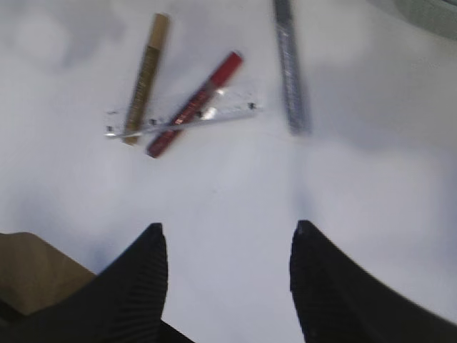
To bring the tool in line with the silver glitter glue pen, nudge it right.
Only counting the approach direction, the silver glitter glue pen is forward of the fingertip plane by 7.1 inches.
